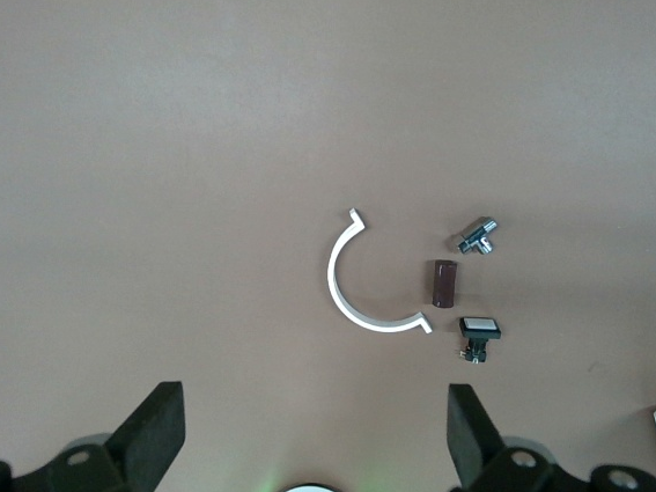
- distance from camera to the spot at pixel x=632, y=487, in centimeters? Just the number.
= 9.1
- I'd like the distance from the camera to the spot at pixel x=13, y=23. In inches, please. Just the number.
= 23.3
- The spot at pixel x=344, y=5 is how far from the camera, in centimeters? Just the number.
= 55.2
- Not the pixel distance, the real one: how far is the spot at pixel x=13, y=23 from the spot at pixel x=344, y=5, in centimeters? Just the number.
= 43.2
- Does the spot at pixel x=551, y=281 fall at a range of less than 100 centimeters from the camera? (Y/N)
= Y.
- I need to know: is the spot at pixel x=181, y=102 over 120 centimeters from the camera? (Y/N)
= N.
